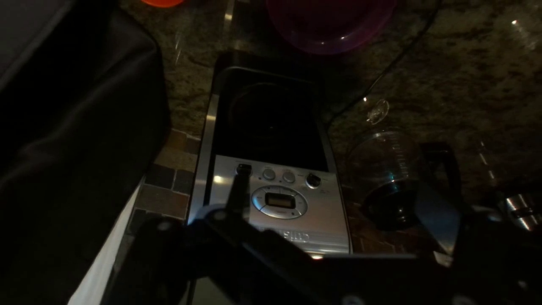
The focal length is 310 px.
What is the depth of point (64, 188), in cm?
40.1
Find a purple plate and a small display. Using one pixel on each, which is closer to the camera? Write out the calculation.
Purple plate: pixel (332, 29), depth ≈ 49.3 cm
Small display: pixel (280, 200), depth ≈ 34.6 cm
Depths: 34.6 < 49.3
Closer: small display
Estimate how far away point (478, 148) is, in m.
0.73
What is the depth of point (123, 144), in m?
0.49
